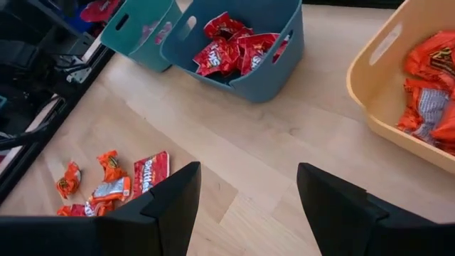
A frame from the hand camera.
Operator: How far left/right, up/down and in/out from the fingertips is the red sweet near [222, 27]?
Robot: 2 centimetres to the left; 8 centimetres up; 31 centimetres forward.
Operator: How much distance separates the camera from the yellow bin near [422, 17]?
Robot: About 21 centimetres.
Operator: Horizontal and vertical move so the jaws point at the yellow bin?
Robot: 17 centimetres to the right; 8 centimetres up.
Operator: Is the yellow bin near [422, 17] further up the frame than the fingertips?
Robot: Yes.
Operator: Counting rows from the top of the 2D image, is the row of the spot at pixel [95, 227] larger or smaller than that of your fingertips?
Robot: Larger.
